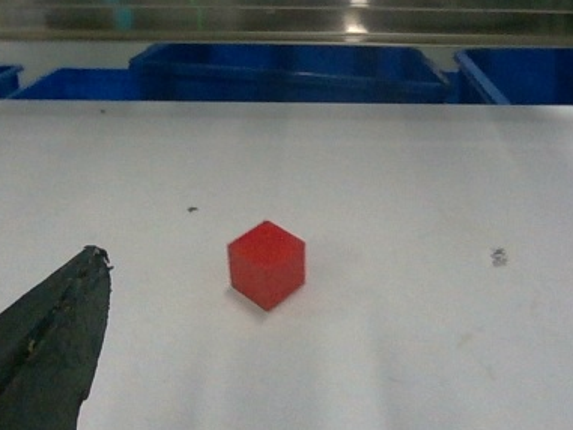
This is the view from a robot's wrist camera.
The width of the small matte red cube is 5 cm.
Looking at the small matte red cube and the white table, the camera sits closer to the small matte red cube.
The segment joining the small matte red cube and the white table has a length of 18 cm.
